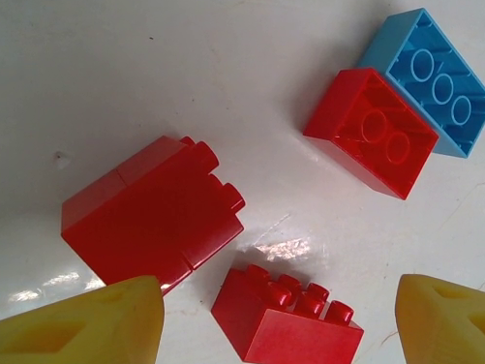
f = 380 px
Compared with the small red brick at (287, 323), which side edge of the frame is the blue brick at (437, 81) farther from, right or left?
left
Would the blue brick at (437, 81) be left of centre in a horizontally flipped copy of this image?
yes
